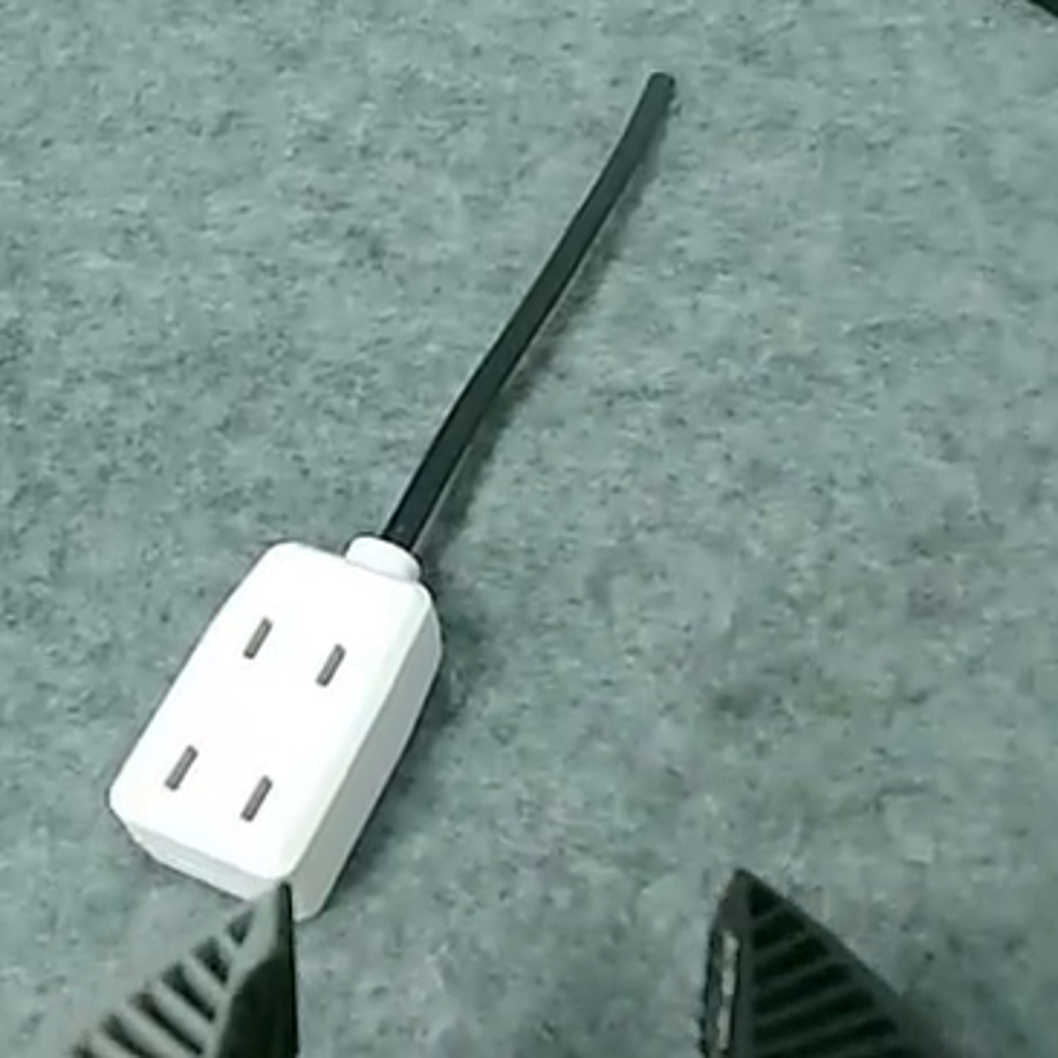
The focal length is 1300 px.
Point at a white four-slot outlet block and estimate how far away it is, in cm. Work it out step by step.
Pixel: (281, 724)
Opposite edges: (200, 879), (377, 541)
Apparent span = √((377 - 200)² + (879 - 541)²) = 382 px
Actual span ≈ 5.3 cm
Depth = focal length × actual span / apparent span = 1300 × 5.3 / 382 = 18.0 cm
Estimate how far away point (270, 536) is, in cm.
20.5
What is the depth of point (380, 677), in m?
0.172
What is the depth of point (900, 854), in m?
0.177
